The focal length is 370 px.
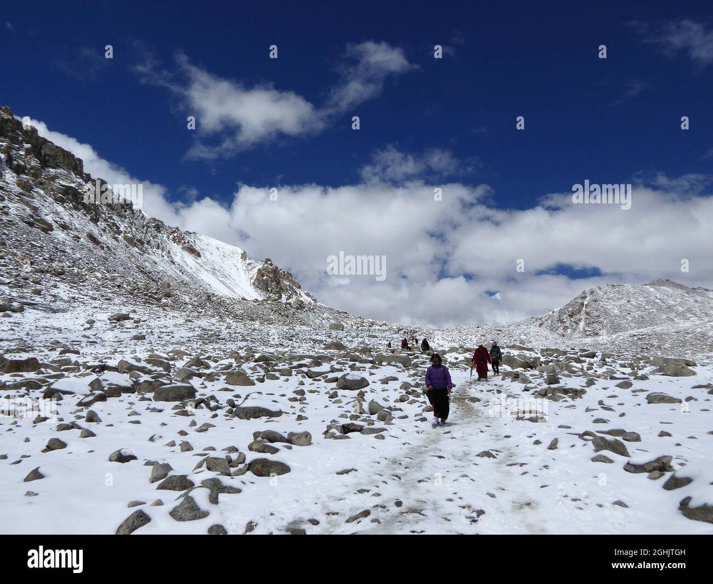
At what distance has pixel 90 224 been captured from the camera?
168ft

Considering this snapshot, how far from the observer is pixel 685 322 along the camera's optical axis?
51.2 meters

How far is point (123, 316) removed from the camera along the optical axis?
94.6ft

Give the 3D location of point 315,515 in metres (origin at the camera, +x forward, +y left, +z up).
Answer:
(6.16, 0.67, -3.68)

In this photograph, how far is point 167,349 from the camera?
2295 centimetres

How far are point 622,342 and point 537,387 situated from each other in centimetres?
3520

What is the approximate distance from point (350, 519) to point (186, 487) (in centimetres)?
313

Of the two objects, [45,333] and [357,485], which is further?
[45,333]

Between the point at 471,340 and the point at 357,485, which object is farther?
the point at 471,340

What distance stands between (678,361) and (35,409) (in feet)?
91.4

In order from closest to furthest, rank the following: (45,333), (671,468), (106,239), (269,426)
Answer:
(671,468) < (269,426) < (45,333) < (106,239)

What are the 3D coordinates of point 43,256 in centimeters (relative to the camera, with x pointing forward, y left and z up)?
(3619, 3035, 340)

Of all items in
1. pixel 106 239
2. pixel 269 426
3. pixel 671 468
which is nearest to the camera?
pixel 671 468

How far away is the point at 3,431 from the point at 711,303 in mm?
85099

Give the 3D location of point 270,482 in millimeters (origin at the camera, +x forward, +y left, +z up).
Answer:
(7293, 1675, -3714)

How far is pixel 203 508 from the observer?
599cm

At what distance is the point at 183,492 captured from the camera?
646cm

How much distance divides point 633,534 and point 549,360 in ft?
78.5

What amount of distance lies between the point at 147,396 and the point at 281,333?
2487 centimetres

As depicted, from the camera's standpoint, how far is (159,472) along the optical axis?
7223 millimetres

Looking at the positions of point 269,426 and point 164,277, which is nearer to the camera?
point 269,426

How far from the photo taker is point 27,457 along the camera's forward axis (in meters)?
8.05

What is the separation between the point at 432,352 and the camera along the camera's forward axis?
33094 mm
